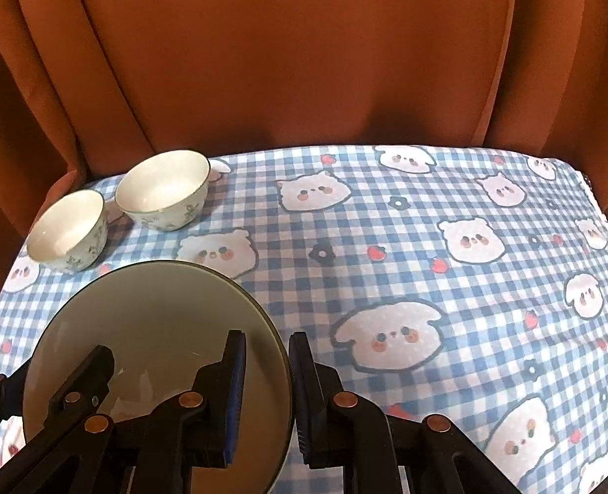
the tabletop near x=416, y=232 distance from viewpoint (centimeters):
37.5
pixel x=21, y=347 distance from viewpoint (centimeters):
24.9
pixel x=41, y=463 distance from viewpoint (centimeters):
3.7
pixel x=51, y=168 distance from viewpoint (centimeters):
44.5
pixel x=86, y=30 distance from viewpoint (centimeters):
24.4
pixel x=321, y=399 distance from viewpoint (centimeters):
7.9
